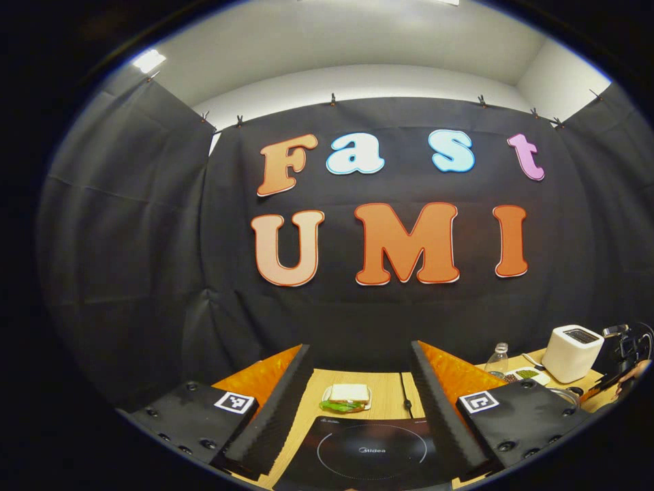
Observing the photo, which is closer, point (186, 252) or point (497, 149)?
point (497, 149)

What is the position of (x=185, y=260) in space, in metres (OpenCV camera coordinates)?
(-0.583, 0.066, 0.756)

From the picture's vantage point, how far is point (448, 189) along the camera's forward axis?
2.042 ft

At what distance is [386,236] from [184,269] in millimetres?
784

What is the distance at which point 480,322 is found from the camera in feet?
1.754

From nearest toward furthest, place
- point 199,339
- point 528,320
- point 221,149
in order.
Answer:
1. point 528,320
2. point 199,339
3. point 221,149

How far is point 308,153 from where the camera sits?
2.660 feet

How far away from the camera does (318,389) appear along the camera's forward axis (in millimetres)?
558

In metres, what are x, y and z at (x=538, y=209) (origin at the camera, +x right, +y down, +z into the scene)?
(0.745, -0.154, 0.491)

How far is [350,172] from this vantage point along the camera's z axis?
74.2 cm

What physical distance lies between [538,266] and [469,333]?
36.3cm

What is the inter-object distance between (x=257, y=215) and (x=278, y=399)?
33.18 inches

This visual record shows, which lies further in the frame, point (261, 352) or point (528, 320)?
point (261, 352)

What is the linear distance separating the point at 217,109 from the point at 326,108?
2.087 metres

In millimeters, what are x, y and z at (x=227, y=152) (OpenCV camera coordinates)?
(-518, -521, 925)

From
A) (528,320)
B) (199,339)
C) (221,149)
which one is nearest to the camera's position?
(528,320)

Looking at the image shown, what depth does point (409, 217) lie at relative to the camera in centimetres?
66.0

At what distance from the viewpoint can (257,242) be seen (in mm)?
835

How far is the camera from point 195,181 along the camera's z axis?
86.2cm

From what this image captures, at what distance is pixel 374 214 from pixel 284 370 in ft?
2.121

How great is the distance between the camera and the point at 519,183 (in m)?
0.529

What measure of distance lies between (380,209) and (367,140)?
1.083ft

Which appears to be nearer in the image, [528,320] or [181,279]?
[528,320]
